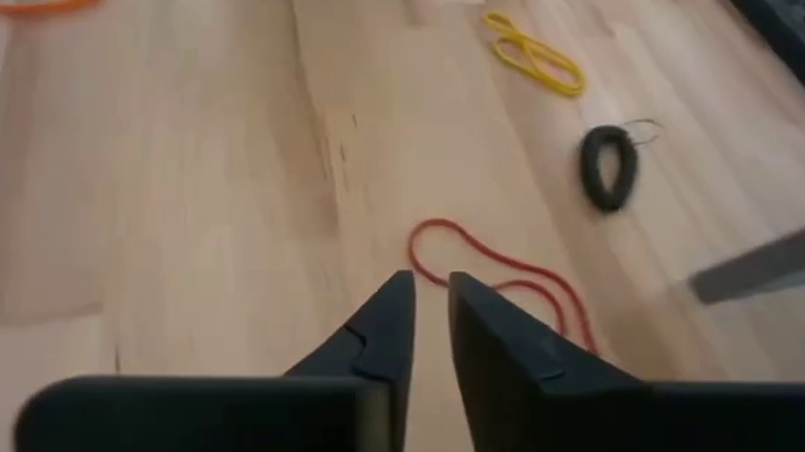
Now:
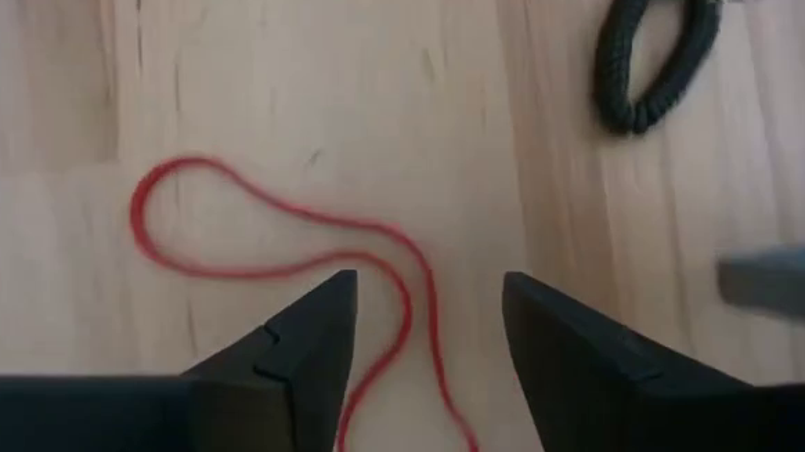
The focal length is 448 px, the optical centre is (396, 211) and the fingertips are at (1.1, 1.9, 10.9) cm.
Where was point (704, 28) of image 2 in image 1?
[631, 155]
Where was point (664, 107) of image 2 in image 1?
[625, 194]
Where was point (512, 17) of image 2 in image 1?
[531, 158]
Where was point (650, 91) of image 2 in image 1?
[615, 189]
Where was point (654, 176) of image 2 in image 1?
[633, 233]
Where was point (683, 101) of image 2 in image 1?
[633, 192]
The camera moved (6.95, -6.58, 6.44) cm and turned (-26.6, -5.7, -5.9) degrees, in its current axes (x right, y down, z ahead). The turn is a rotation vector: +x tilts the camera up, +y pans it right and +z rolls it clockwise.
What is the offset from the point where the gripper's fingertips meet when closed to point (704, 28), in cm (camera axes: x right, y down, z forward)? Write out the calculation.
Match in image 1: (631, 155)
Lens distortion: small
Without the rotation = (631, 155) rotated by (26.6, 5.7, 5.9) degrees = (761, -64)
Shift in y = -64 - 28 = -92 px
Pixels from centre = -64 - 211 = -275 px
Depth = (focal length * move down - pixels from centre * move ahead) / shift = (448 * (-6.58) - (-275) * 6.44) / (-92) = (-2947.84 - (-1771)) / (-92) = -1176.84 / (-92) = 12.8 cm
Right of the camera = (x - centre x) * depth / focal length = (704 - 396) * 12.8 / 448 = 8.8 cm
Down from the camera = (y - centre y) * depth / focal length = (28 - 211) * 12.8 / 448 = -5.2 cm
From the fingertips = (right, down, depth) - fingertips = (8.8, -5.2, 12.8) - (1.1, 1.9, 10.9) = (7.7, -7.1, 1.9) cm
Would closing now pinch that exact spot? no
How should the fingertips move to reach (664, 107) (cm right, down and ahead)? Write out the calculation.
Match in image 1: (625, 194)
Lens distortion: small
Without the rotation = (625, 194) rotated by (26.6, 5.7, 5.9) degrees = (733, -10)
Shift in y = -10 - 107 = -117 px
Pixels from centre = -10 - 211 = -221 px
Depth = (focal length * move down - pixels from centre * move ahead) / shift = (448 * (-6.58) - (-221) * 6.44) / (-117) = (-2947.84 - (-1423.24)) / (-117) = -1524.6 / (-117) = 13.0 cm
Right of the camera = (x - centre x) * depth / focal length = (664 - 396) * 13.0 / 448 = 7.8 cm
Down from the camera = (y - centre y) * depth / focal length = (107 - 211) * 13.0 / 448 = -3.0 cm
From the fingertips = (right, down, depth) - fingertips = (7.8, -3.0, 13.0) - (1.1, 1.9, 10.9) = (6.7, -4.9, 2.1) cm
Would closing now pinch that exact spot? no
